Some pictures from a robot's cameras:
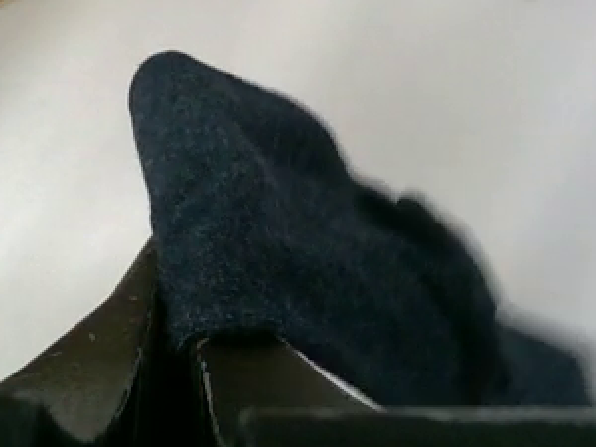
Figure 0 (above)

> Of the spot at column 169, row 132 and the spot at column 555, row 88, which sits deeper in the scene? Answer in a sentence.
Between the spot at column 169, row 132 and the spot at column 555, row 88, the more distant from the lens is the spot at column 555, row 88.
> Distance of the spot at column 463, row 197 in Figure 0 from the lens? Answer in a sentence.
The distance between the lens and the spot at column 463, row 197 in Figure 0 is 15.7 inches.
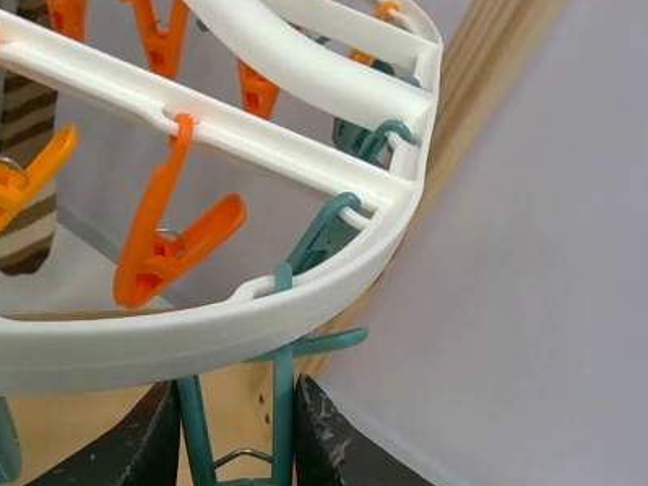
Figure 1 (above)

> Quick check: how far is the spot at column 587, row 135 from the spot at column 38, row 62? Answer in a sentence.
The real-world distance between the spot at column 587, row 135 and the spot at column 38, row 62 is approximately 16.4 inches.
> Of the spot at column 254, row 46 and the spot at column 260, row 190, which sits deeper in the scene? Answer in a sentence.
Of the spot at column 254, row 46 and the spot at column 260, row 190, the one farther from the camera is the spot at column 260, row 190.
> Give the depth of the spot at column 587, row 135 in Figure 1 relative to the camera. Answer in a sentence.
The range from the camera to the spot at column 587, row 135 in Figure 1 is 19.1 inches.
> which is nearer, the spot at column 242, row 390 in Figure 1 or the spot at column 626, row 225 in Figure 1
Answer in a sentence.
Depth-wise, of the spot at column 242, row 390 in Figure 1 and the spot at column 626, row 225 in Figure 1, the nearer is the spot at column 626, row 225 in Figure 1.
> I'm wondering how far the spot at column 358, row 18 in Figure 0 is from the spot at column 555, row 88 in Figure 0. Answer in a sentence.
Between the spot at column 555, row 88 in Figure 0 and the spot at column 358, row 18 in Figure 0, the distance is 4.4 inches.
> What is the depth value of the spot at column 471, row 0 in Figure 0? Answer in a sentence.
The spot at column 471, row 0 in Figure 0 sits 16.7 inches from the camera.
